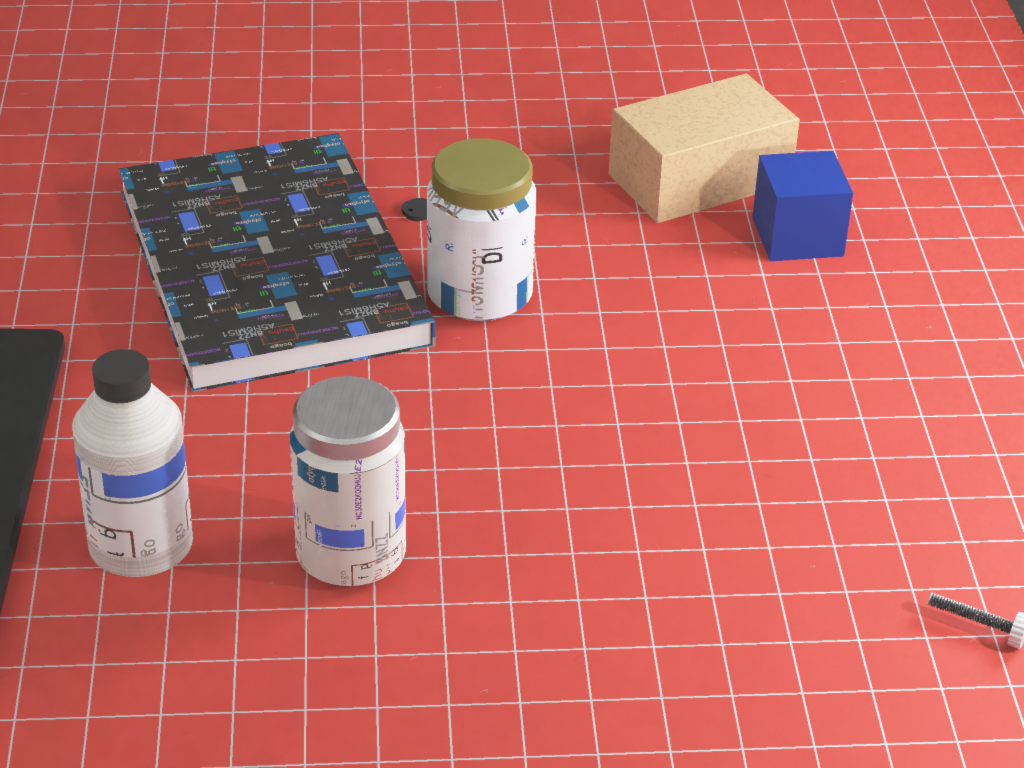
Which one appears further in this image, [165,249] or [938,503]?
[165,249]

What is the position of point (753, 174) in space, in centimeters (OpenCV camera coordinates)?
(16.7, -14.5, 151.5)

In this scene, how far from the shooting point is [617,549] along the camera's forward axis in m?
1.245

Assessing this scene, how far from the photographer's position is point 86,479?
3.890ft

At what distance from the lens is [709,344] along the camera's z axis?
1395 millimetres

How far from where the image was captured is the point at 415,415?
133.3cm

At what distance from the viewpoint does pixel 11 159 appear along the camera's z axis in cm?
154.2

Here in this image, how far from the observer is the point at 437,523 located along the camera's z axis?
125.9 centimetres

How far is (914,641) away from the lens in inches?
46.98

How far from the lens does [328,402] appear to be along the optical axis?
3.842 ft

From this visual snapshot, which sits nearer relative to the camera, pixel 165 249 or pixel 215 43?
pixel 165 249

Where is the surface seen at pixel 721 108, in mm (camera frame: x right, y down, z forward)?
(144, -190, 1512)

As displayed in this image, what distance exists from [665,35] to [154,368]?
0.544m

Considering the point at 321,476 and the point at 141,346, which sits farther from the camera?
the point at 141,346

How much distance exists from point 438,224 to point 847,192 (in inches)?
10.91

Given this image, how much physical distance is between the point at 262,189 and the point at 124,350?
33.3cm

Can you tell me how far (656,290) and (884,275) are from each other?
0.154 m

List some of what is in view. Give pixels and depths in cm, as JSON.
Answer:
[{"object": "cube", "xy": [802, 205], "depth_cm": 144.1}, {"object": "bottle", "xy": [132, 470], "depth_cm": 117.0}]
